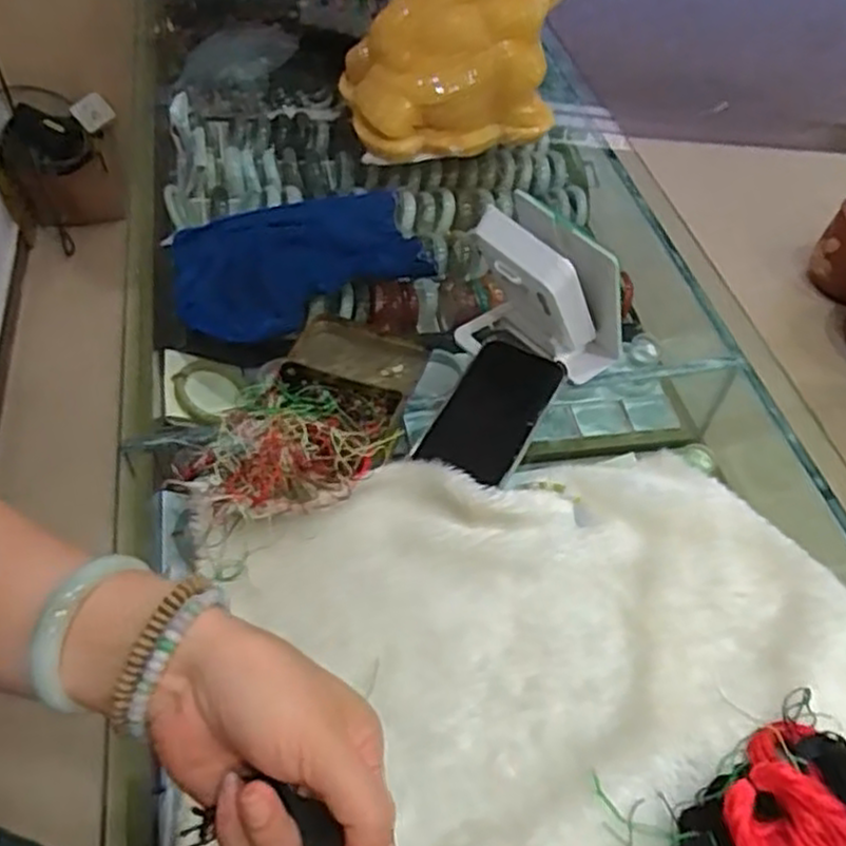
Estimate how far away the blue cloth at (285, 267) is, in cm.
75.9
